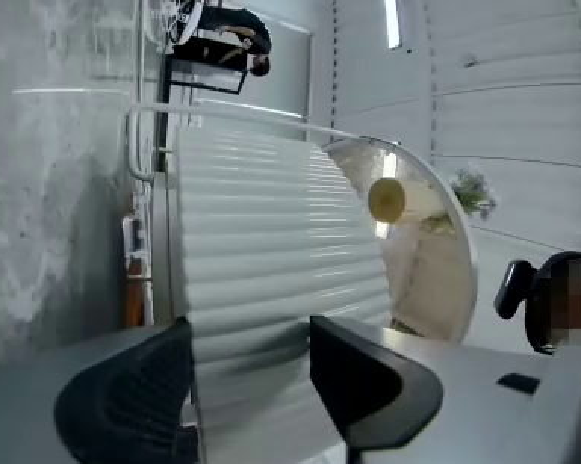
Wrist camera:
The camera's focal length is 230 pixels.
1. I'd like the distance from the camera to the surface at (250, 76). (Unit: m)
approximately 3.15 m
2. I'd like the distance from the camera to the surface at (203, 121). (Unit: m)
approximately 3.01 m
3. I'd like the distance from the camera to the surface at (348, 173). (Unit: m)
approximately 0.48 m
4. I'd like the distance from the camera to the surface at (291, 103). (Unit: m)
approximately 3.62 m
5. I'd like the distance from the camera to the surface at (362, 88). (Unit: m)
approximately 3.14 m
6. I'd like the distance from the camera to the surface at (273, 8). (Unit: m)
approximately 2.81 m
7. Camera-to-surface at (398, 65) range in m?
approximately 2.56 m
